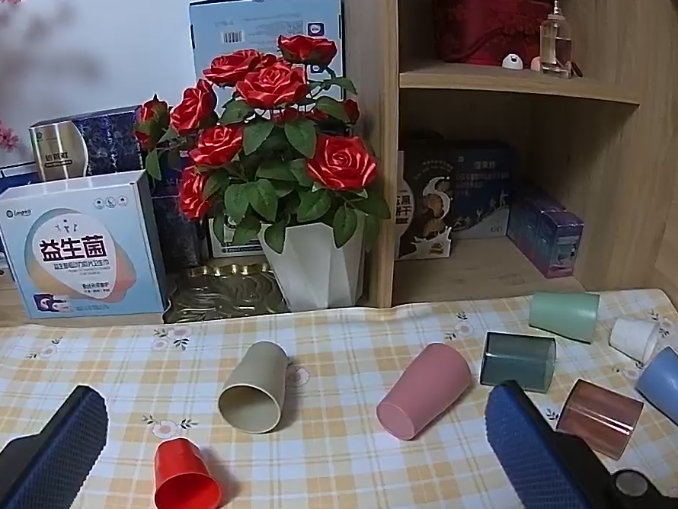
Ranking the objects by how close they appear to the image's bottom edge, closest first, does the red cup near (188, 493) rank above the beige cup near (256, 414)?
yes

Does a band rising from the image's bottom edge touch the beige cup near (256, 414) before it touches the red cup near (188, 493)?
no

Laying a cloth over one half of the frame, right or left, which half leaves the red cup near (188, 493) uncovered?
right

